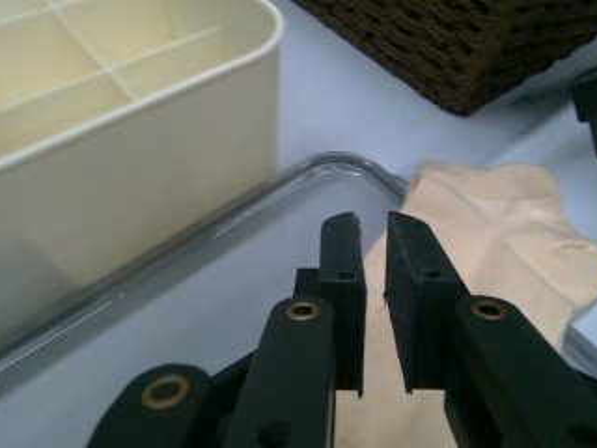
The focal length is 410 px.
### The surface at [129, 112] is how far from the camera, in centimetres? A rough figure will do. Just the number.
13

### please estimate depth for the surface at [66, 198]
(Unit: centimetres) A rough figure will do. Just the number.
14

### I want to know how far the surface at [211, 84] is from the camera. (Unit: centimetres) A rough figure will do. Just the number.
14

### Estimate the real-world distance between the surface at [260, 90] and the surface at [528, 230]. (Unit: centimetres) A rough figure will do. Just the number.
13

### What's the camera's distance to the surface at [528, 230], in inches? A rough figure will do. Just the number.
7

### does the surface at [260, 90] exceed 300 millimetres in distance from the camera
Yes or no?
No.

